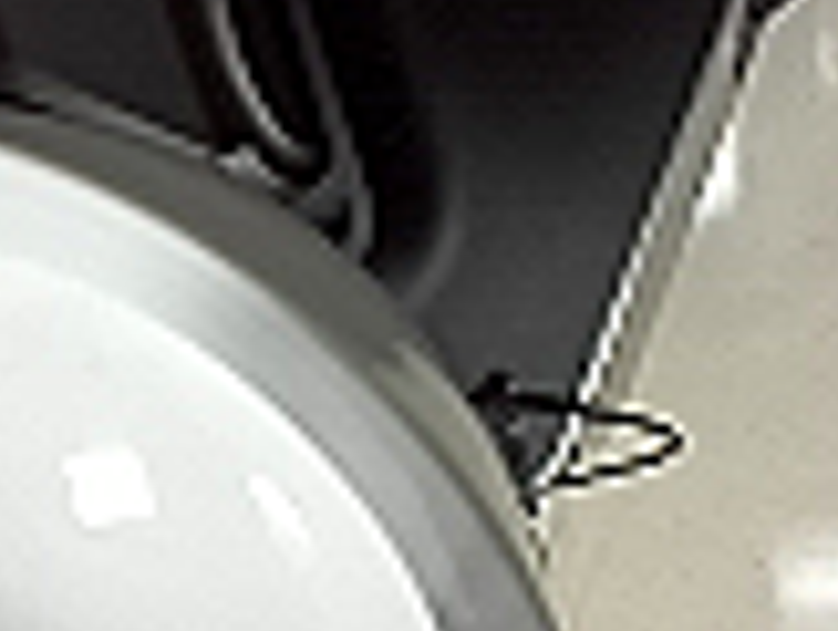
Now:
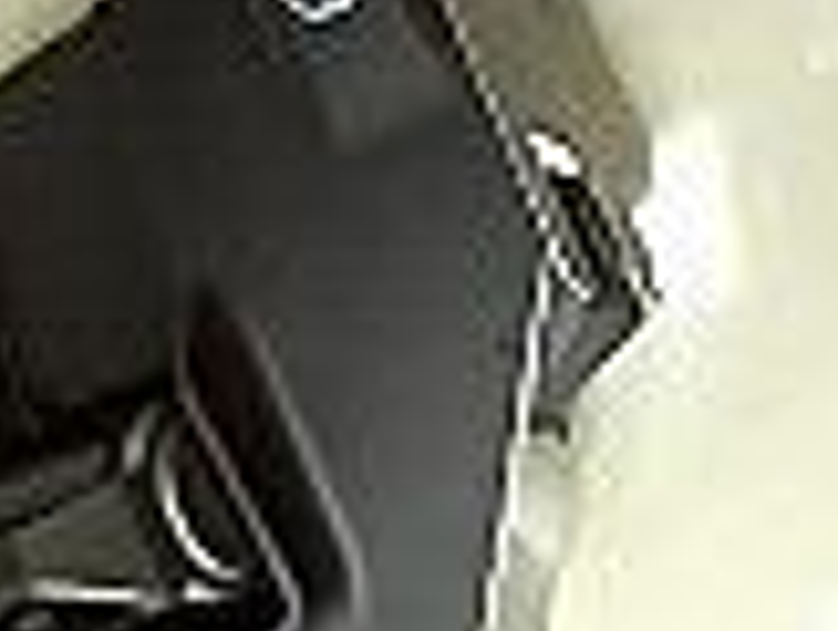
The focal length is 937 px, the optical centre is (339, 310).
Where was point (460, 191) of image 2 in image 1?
out of view
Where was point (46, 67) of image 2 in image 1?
out of view
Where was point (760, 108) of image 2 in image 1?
out of view
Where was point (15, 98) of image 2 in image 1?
out of view
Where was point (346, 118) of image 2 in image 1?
out of view
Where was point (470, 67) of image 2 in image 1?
out of view
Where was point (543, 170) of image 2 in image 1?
out of view
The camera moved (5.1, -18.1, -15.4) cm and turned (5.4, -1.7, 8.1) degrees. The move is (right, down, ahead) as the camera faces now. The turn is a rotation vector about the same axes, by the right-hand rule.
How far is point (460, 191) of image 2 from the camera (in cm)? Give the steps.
Same point in image 1: out of view, so can't triangulate
Depth ≈ 51.0 cm
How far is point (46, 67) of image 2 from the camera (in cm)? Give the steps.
Same point in image 1: out of view, so can't triangulate
Depth ≈ 64.0 cm
